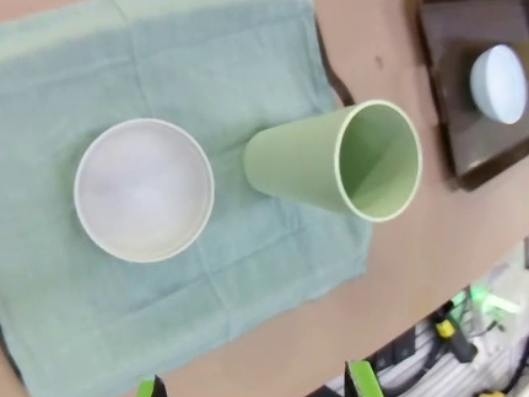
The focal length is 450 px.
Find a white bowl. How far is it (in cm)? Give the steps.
Position in the image: (144, 181)
Edges: (93, 241), (194, 140)
Span in the image = √((194 − 93)² + (241 − 140)²) = 143 px
True span ≈ 12.5 cm
Depth = focal length × true span / span in the image = 450 × 12.5 / 143 = 39.3 cm
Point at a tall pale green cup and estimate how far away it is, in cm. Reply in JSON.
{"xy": [368, 156], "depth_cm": 35.7}
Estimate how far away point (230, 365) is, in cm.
49.5
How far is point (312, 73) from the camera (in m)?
0.466
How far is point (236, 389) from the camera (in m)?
0.506
